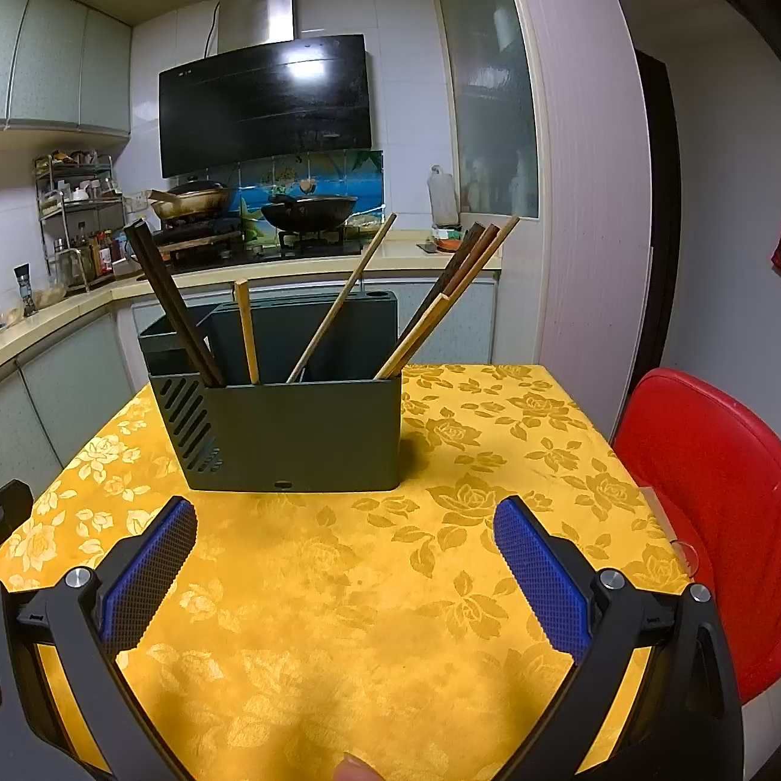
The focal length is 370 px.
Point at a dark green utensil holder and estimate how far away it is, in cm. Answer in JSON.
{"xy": [324, 432], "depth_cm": 30.0}
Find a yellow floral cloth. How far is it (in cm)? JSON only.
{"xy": [318, 627], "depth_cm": 21.4}
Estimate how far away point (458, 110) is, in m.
1.055
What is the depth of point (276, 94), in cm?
102.0
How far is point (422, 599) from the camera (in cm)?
22.8
